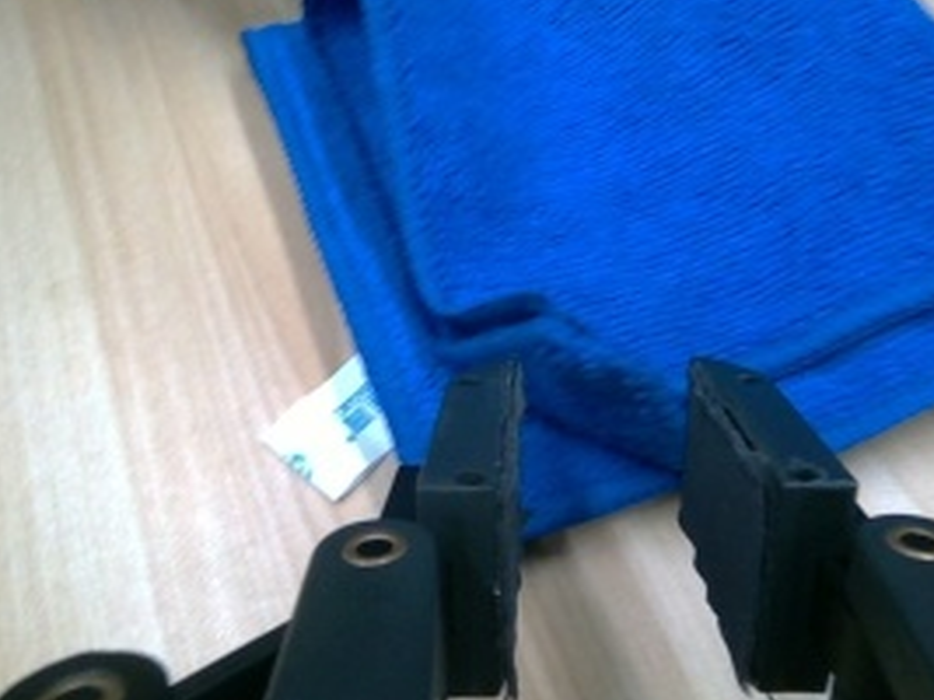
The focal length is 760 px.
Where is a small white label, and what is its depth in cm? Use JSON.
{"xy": [327, 435], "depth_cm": 14.5}
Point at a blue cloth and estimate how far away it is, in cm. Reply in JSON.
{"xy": [659, 155], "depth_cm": 16.8}
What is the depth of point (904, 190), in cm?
15.5
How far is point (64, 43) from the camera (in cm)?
20.2
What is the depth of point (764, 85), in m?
0.17
